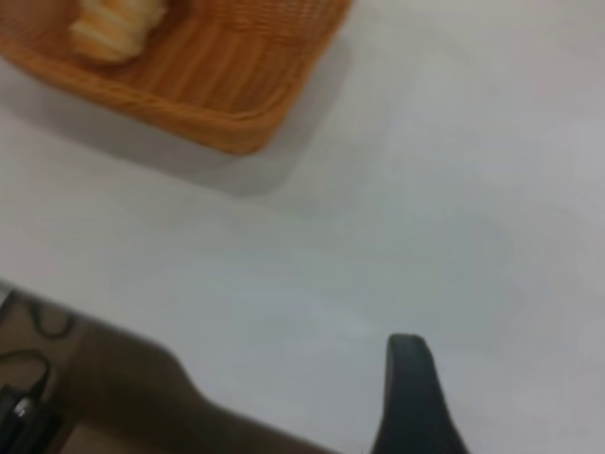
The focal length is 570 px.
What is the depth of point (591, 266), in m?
0.47
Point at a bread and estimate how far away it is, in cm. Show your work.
Location: (114, 28)
Opposite edges: (71, 32), (149, 32)
Apparent size = 149 - 71 = 78 px
Real size: about 6.8 cm
Depth = focal length * real size / apparent size = 570 * 6.8 / 78 = 49.7 cm
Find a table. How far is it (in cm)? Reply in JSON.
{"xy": [454, 188], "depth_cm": 50.1}
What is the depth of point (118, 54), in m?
0.52
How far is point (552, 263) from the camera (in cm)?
46.9
